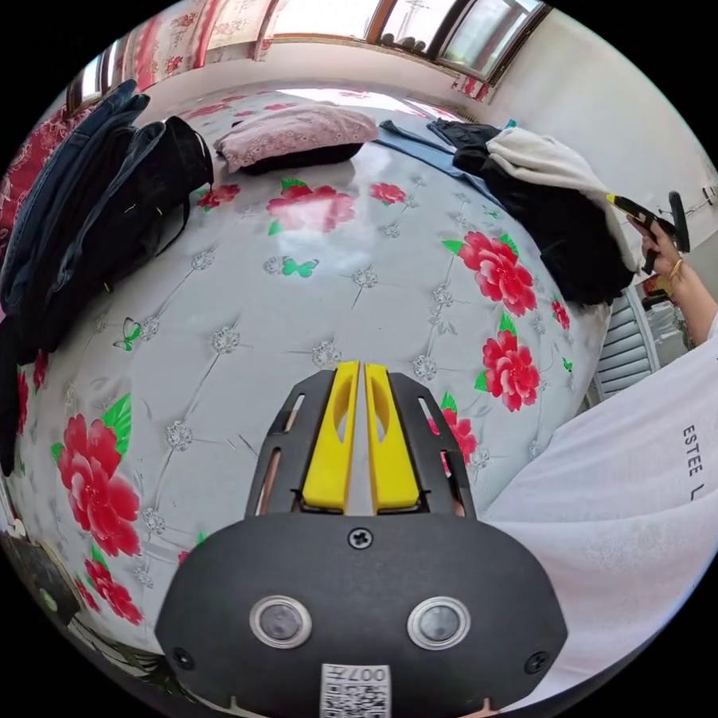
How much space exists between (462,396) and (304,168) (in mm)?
511

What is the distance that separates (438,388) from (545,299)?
1.240 ft

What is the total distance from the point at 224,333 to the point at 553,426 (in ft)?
1.700

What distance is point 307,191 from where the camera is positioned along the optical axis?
1.084 ft

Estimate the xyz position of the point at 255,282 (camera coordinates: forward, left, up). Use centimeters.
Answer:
(25.9, 13.2, 9.8)

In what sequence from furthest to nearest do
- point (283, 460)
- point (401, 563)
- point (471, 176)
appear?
1. point (471, 176)
2. point (283, 460)
3. point (401, 563)

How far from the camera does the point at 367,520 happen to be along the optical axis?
0.160 ft

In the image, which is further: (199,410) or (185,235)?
(185,235)

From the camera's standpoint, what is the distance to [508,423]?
27.1 cm

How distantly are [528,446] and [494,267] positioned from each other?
327mm

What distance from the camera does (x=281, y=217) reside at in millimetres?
300

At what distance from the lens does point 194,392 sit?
20.5cm

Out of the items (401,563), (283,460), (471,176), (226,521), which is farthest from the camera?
(471,176)

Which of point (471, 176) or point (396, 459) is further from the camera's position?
point (471, 176)

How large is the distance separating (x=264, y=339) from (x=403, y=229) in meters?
0.286

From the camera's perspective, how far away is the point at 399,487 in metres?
0.063

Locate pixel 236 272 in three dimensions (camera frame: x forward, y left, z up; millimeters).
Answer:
(258, 161, 114)

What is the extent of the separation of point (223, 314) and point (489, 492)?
0.407 meters

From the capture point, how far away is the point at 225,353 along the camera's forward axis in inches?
8.89

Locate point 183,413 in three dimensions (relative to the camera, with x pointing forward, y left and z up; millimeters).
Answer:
(196, 192, -58)

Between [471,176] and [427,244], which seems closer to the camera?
[427,244]

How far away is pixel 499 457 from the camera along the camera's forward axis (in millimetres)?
252

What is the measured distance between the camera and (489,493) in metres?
0.234
